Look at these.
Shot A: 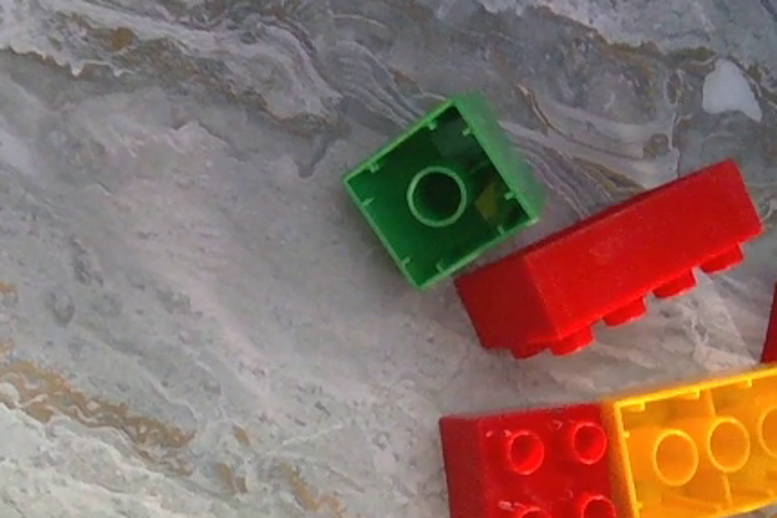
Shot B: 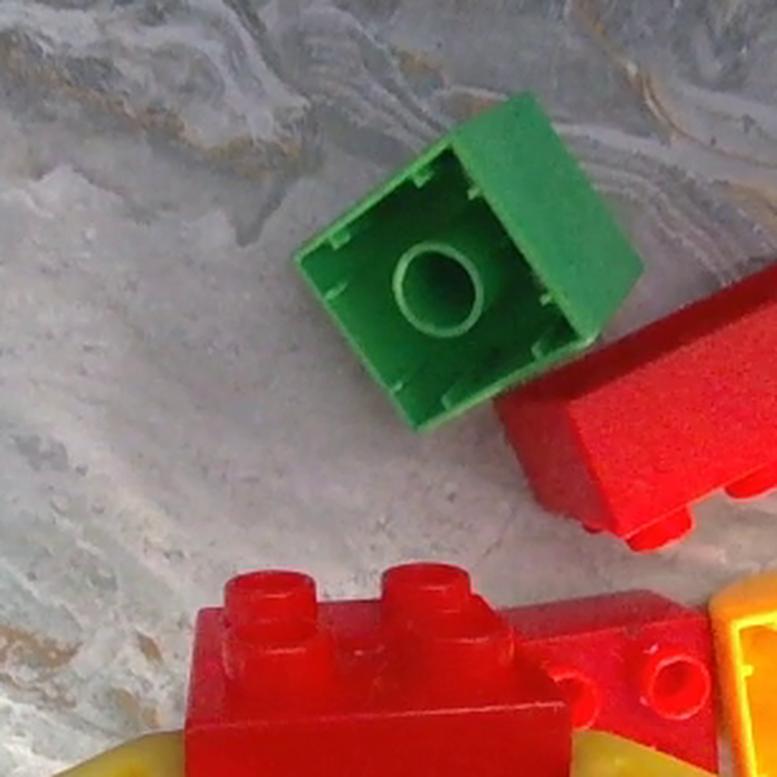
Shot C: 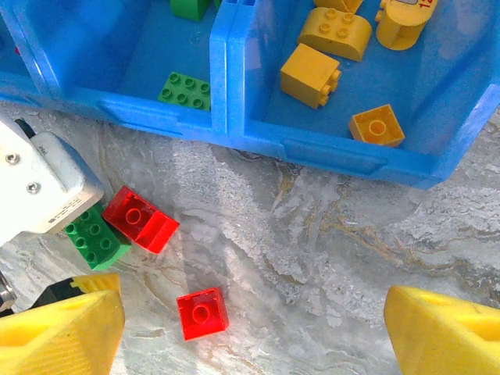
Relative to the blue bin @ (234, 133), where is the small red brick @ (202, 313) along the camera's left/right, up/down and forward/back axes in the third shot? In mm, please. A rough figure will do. left: 25 / down: 135 / forward: 8
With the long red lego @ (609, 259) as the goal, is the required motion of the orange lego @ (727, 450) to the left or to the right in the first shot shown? left
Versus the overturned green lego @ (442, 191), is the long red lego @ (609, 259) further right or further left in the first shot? right
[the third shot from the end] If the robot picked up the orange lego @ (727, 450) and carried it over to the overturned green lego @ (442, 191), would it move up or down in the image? up
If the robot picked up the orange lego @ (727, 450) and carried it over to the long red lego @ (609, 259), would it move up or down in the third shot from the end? up
